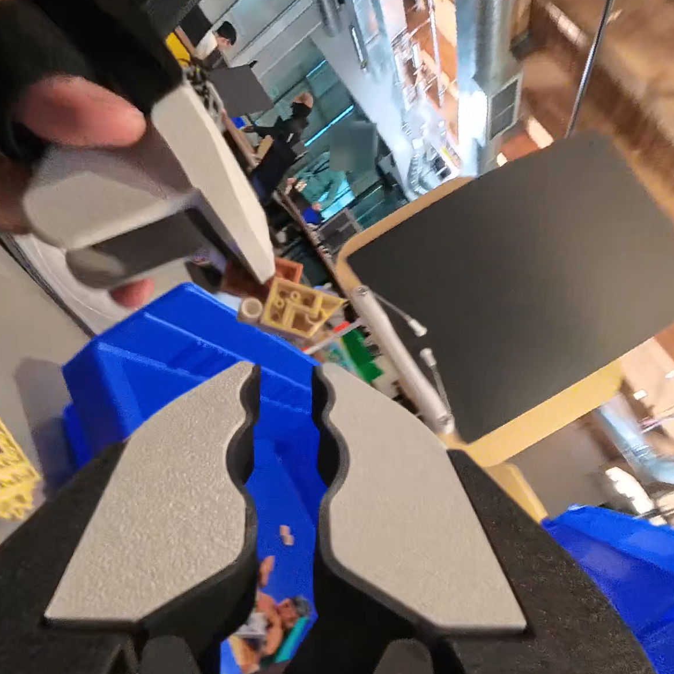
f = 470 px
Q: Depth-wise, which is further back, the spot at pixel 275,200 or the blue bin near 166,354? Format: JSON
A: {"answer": "spot at pixel 275,200"}
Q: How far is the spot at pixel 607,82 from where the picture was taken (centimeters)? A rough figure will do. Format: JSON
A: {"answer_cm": 440}
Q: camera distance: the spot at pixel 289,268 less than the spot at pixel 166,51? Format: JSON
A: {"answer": false}
